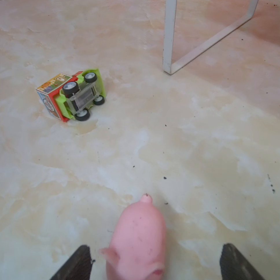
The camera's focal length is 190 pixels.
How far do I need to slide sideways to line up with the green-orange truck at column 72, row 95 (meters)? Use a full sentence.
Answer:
The lateral shift required before the jaws line up with the green-orange truck at column 72, row 95 is 0.072 meters left.
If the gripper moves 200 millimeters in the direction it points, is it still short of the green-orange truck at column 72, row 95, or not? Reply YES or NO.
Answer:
NO
